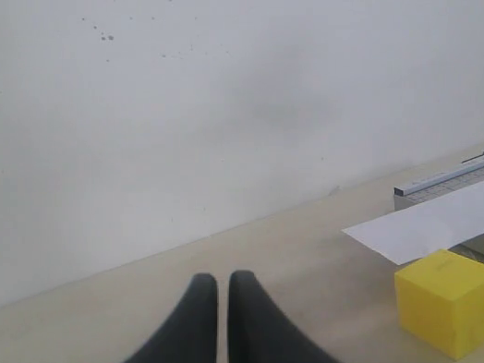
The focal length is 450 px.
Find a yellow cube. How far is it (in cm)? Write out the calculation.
Pixel: (448, 301)
Edge pixels: (449, 251), (449, 356)
Size in the image = 356 - 251 = 105 px
Physical size: about 9.1 cm
Distance from the camera = focal length * physical size / size in the image = 450 * 9.1 / 105 = 39.0 cm
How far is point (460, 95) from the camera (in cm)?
77.4
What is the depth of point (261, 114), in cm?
68.2
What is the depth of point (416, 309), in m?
0.399
